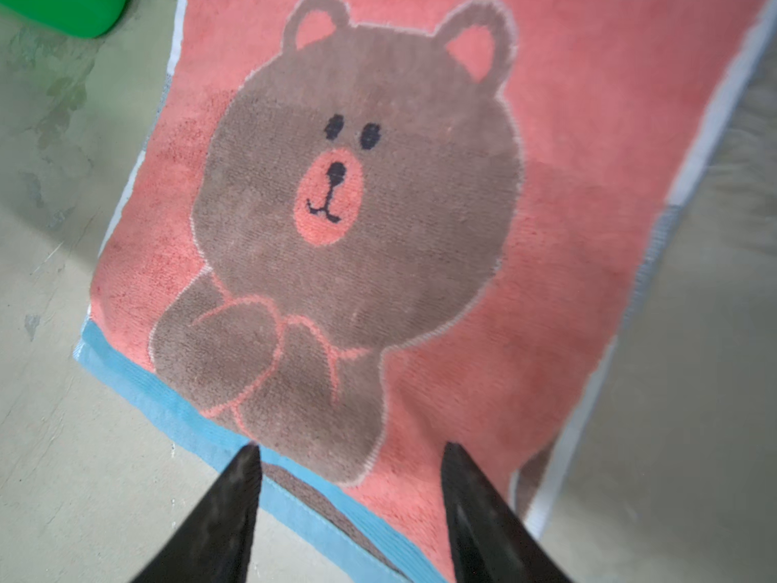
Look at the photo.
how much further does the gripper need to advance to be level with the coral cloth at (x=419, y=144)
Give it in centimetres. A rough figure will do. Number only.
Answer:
9
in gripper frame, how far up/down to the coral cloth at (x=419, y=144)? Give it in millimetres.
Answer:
66 up
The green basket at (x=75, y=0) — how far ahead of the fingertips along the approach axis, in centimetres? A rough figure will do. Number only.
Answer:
20
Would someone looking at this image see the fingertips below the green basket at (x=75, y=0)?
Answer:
Yes
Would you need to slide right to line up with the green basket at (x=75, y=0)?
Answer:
No
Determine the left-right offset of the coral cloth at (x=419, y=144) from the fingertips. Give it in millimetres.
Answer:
32 right
